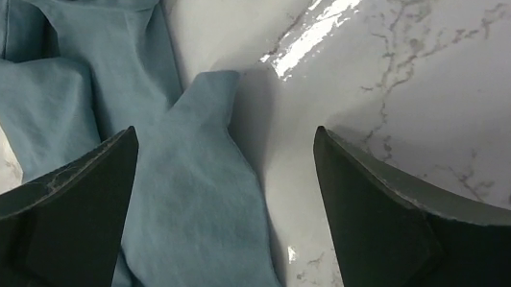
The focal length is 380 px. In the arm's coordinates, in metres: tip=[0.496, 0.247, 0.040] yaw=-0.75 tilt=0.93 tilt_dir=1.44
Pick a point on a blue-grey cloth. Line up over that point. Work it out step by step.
Blue-grey cloth: pixel (68, 54)
Going straight down, the gripper lands at: (263, 126)
Offset right in the image ~ -0.157 m
Offset up in the image ~ 0.027 m
Image right, in the arm's axes = (cos(yaw), sin(yaw)) = (cos(-0.75), sin(-0.75)) = (0.732, -0.682)
Image up, in the arm's axes = (-sin(yaw), cos(yaw)) = (0.682, 0.732)
Move = offset right * image right + offset up * image up = -0.157 * (0.732, -0.682) + 0.027 * (0.682, 0.732) = (-0.097, 0.127) m
Target = tip + move = (0.496, 0.247) + (-0.097, 0.127) = (0.399, 0.374) m
Length of the move = sqrt((-0.097)**2 + 0.127**2) = 0.160 m
Lined up already (within 0.02 m)? 0.160 >= 0.02, so no
